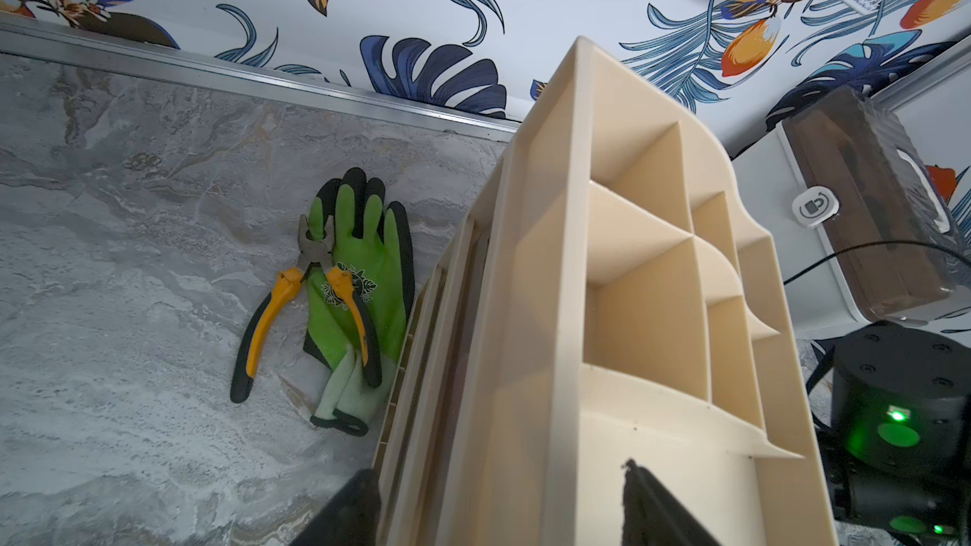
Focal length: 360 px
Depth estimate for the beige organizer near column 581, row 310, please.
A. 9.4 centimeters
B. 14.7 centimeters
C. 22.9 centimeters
A. 9.4 centimeters

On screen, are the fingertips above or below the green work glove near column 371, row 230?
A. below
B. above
A. below

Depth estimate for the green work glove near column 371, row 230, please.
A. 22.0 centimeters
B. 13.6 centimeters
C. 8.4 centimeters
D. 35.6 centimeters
D. 35.6 centimeters

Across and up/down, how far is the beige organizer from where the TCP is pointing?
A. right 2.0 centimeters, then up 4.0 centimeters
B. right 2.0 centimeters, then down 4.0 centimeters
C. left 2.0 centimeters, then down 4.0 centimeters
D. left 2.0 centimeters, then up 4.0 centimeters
A. right 2.0 centimeters, then up 4.0 centimeters

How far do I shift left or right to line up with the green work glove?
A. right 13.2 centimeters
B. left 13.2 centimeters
B. left 13.2 centimeters

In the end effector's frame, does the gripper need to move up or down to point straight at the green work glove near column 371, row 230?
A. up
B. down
B. down

